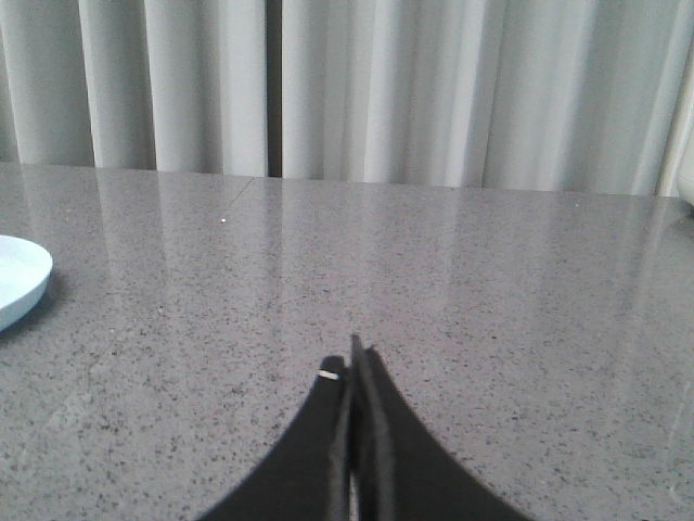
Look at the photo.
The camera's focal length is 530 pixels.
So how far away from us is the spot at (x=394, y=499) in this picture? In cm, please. 6.4
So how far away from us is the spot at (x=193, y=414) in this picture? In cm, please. 26.6
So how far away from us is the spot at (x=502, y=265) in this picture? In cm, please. 46.7
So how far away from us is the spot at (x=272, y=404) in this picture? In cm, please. 27.5
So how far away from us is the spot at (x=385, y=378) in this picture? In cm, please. 10.0
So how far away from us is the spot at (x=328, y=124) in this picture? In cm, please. 73.6
